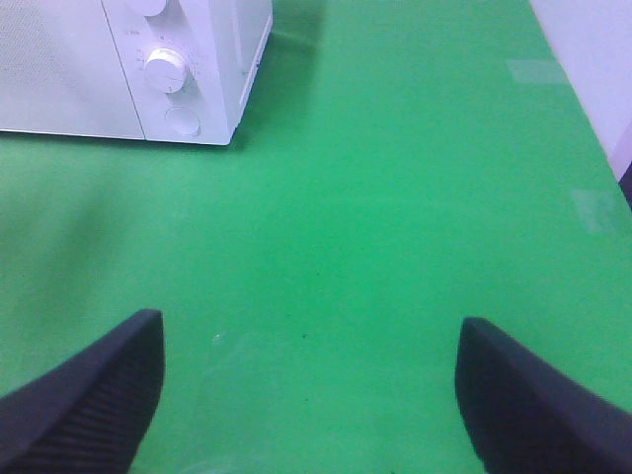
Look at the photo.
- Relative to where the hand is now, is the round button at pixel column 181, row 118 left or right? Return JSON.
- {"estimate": "left"}
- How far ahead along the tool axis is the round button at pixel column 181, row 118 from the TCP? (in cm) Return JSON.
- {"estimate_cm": 40.5}
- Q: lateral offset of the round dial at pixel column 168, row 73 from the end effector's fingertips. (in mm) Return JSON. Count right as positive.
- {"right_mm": -125}
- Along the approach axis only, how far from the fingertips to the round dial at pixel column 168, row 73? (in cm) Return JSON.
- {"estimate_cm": 36.5}
